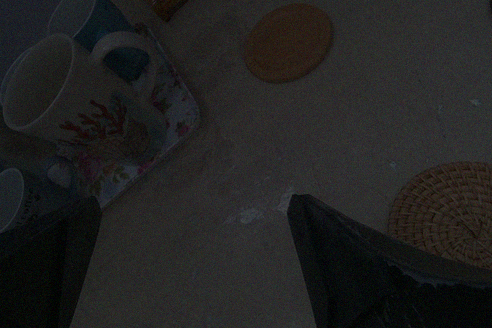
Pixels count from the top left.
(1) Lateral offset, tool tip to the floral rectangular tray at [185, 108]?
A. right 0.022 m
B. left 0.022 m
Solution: B
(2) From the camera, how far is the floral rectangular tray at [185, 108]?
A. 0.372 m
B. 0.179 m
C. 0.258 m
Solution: A
